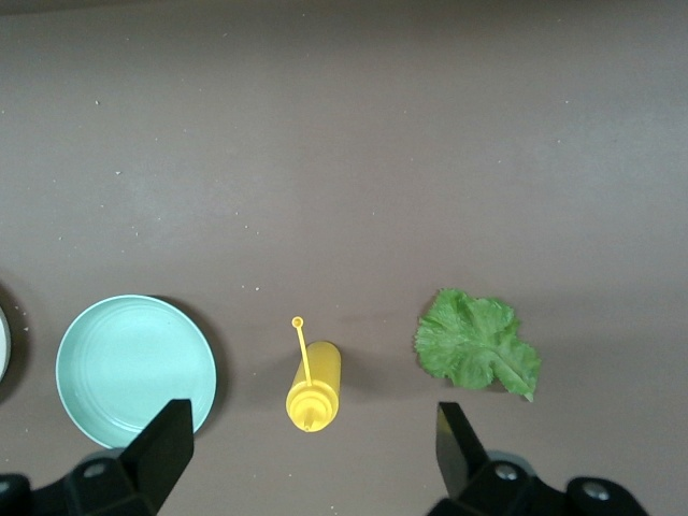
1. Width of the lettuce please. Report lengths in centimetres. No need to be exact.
15
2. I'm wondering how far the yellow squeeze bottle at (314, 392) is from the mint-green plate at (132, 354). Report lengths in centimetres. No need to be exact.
29
